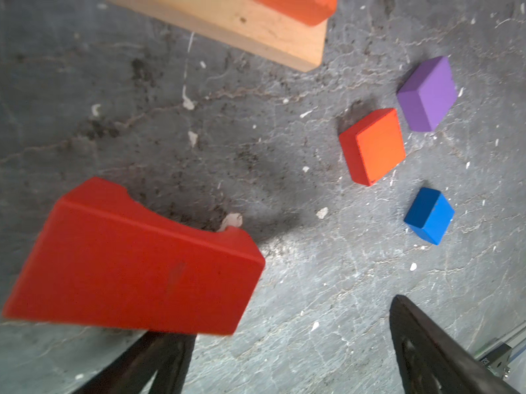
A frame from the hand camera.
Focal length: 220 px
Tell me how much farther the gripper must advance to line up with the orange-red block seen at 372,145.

5.1 centimeters.

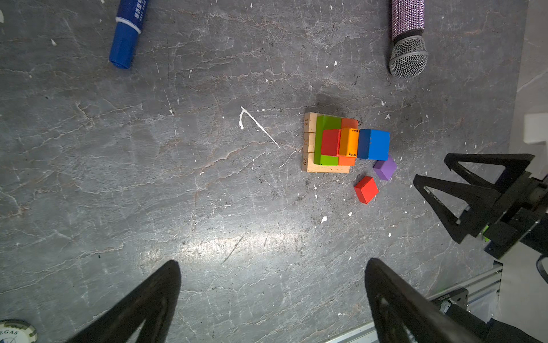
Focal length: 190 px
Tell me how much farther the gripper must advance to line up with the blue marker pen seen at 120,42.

13.6 centimeters.

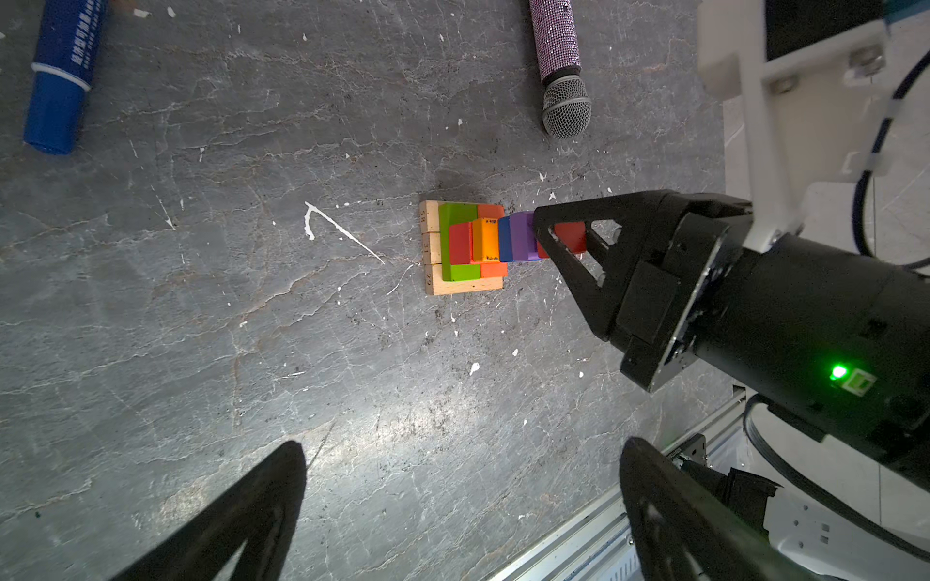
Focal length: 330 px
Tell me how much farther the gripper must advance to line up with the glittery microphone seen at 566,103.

29.7 centimeters.

